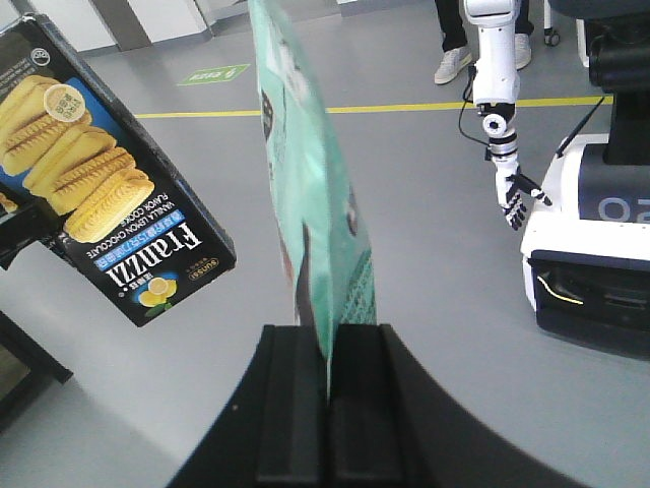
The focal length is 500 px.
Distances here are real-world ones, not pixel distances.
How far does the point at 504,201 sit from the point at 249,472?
121.6cm

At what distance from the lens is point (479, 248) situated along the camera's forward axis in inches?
62.17

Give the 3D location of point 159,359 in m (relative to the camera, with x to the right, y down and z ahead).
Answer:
(-0.558, 0.453, 1.716)

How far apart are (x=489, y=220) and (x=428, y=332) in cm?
48.5

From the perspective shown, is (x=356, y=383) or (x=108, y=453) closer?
(x=356, y=383)

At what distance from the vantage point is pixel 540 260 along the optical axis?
1.143 m

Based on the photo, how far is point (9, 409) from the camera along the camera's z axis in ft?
5.890

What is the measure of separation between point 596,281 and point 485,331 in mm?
341

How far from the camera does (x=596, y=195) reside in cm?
106.4

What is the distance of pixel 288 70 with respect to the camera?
108mm

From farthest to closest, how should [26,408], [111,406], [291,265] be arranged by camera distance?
[26,408] → [111,406] → [291,265]

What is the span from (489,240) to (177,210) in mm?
1404

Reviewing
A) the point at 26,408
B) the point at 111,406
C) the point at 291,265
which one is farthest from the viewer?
the point at 26,408

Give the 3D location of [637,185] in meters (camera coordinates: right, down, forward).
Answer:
(0.631, -0.082, 1.017)

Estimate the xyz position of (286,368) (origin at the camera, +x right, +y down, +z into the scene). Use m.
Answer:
(-0.007, 0.026, 0.093)

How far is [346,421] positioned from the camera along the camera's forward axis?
0.081 meters

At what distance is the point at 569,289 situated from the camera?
112.6cm

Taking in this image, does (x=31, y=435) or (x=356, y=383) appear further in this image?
(x=31, y=435)

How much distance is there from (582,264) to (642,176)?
0.216 meters

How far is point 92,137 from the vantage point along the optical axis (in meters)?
0.301

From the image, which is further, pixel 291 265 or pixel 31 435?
pixel 31 435

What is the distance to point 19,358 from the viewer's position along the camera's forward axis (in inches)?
66.88

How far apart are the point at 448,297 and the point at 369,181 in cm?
77.1
